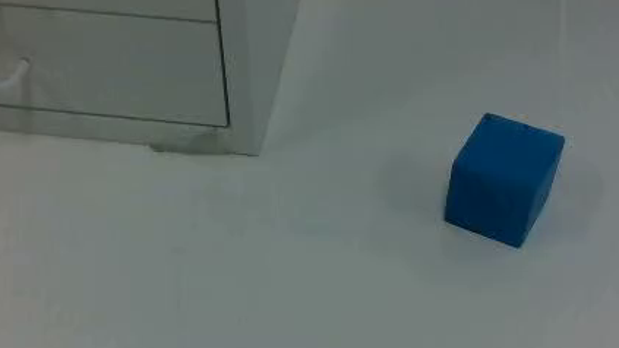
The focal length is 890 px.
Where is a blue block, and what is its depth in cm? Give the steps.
Position in the image: (502, 177)
Edges: (482, 234), (520, 121)
Size in the image = √((520 - 482)² + (234 - 121)²) = 119 px
True size ≈ 6.7 cm
Depth = focal length · true size / size in the image = 890 · 6.7 / 119 = 50.1 cm
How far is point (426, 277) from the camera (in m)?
0.508
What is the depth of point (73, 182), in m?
0.563
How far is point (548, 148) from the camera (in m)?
0.499
